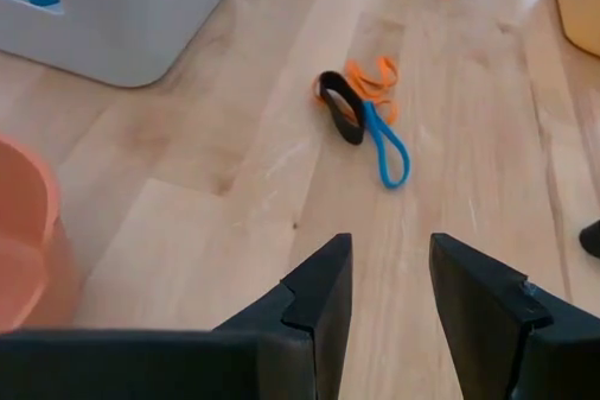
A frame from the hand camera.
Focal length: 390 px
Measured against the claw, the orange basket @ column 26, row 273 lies left.
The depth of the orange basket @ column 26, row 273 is 18 centimeters.
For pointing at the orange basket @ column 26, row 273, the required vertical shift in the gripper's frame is down.
